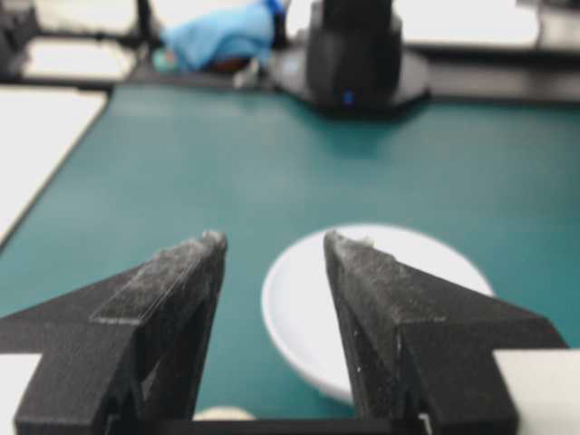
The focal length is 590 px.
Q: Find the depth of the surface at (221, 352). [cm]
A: approx. 44.2 cm
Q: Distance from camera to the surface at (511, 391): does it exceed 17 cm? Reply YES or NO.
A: NO
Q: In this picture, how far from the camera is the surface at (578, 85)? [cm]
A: approx. 82.8 cm
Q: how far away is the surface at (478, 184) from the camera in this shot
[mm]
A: approx. 631 mm
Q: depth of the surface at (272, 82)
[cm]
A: approx. 80.2 cm
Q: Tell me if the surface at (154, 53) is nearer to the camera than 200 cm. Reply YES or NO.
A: YES
